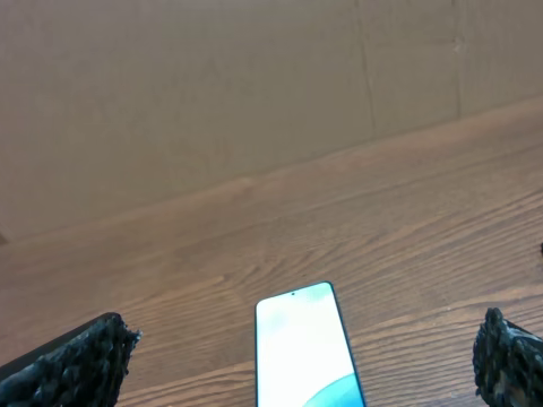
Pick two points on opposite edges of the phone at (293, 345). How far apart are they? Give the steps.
Actual size ≈ 7.6 cm
Edges: (256, 347), (349, 344)
Apparent size = √((349 - 256)² + (347 - 344)²) = 93 px
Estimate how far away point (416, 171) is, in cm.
49.7
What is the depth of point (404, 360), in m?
0.27
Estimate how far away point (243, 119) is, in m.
0.58
